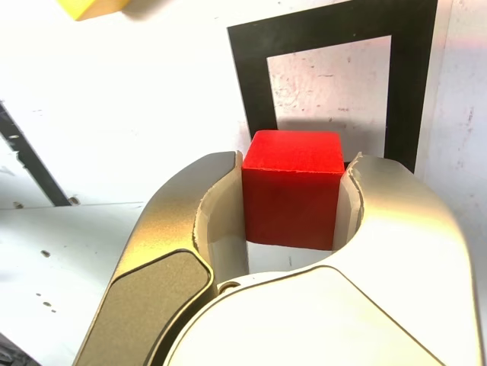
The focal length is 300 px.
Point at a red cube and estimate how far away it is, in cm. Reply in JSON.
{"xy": [292, 187], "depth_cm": 11.1}
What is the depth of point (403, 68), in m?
0.150
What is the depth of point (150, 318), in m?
0.060
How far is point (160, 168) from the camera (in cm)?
21.6
